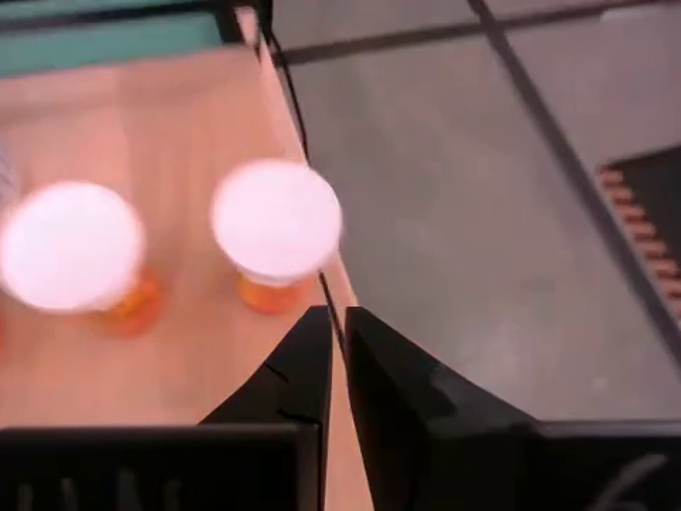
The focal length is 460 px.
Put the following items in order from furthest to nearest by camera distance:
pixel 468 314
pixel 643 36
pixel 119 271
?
pixel 643 36 > pixel 468 314 > pixel 119 271

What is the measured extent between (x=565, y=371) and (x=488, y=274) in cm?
32.7

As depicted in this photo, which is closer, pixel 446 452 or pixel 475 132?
pixel 446 452

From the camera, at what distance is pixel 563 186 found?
5.094 feet

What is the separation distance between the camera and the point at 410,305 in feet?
4.273

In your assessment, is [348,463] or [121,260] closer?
[121,260]

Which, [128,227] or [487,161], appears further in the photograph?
[487,161]

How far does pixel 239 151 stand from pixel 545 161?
1.543m

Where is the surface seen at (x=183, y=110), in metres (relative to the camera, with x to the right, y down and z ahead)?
(-0.087, -0.080, 0.248)

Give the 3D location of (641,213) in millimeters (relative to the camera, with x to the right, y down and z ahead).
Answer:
(966, -135, 1558)

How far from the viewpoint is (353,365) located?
0.092m

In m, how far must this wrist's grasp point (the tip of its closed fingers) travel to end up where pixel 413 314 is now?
1.209

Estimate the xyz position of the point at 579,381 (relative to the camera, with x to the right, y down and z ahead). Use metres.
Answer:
(0.647, 0.342, 1.308)

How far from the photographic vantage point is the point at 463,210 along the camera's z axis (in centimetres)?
145.0

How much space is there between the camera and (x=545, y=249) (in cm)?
145.0

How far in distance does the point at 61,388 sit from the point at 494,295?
1298mm

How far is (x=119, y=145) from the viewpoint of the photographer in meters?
0.234

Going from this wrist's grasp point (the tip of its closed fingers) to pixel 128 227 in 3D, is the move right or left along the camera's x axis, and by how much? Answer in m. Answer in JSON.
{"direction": "left", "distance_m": 0.073}

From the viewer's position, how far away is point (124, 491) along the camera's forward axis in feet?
0.115

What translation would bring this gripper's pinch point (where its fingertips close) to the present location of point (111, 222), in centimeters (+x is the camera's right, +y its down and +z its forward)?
(-7.9, -2.9, 4.0)

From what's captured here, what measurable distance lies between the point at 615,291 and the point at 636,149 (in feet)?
1.849

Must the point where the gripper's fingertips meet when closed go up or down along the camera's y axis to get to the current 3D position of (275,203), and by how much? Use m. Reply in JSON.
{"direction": "up", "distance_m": 0.036}

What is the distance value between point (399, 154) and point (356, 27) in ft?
1.795

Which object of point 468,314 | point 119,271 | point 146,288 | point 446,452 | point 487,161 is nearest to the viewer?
point 446,452

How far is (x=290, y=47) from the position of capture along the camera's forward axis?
1580mm

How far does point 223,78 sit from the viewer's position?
26.0 centimetres
